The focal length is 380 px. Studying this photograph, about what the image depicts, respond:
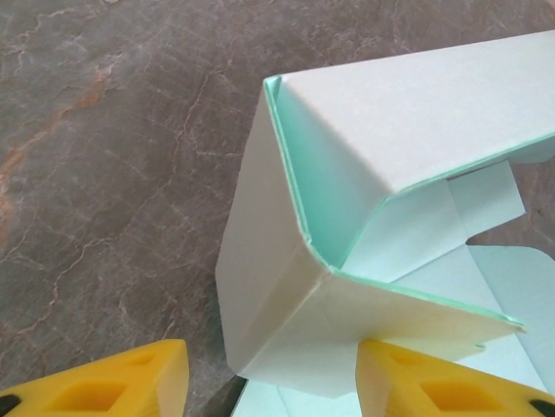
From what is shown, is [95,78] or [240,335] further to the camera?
[95,78]

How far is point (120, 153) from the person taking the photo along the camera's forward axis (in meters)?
0.172

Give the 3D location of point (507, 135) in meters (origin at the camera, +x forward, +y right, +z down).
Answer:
(0.083, 0.049, -0.016)

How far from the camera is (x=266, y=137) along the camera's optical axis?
0.276ft

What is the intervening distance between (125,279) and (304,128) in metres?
0.109

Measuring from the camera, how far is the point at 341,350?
0.099 m

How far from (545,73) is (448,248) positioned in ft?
0.473

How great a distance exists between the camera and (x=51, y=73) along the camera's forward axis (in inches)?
6.79

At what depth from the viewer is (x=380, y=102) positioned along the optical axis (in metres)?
0.082

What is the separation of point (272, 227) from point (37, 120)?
135 millimetres

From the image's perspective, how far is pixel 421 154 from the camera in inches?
2.86

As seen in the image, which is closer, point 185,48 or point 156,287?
point 156,287

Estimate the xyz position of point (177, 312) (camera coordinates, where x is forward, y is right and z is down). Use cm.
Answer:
(15.6, -4.1, 4.3)

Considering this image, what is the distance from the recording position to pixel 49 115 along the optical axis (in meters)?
0.165

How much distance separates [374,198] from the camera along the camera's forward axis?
0.219ft

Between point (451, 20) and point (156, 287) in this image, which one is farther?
point (451, 20)

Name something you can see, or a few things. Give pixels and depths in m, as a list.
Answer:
- paper box (350, 175): 0.071 m

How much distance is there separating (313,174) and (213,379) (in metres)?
0.110
